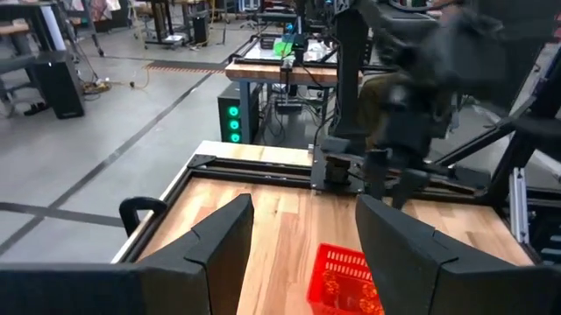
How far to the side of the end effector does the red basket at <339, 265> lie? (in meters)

0.088m to the right

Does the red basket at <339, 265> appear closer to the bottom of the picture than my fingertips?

yes

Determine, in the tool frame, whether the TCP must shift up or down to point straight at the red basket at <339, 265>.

down

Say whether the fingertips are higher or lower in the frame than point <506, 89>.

lower

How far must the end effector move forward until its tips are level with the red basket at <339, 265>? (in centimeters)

30.1cm

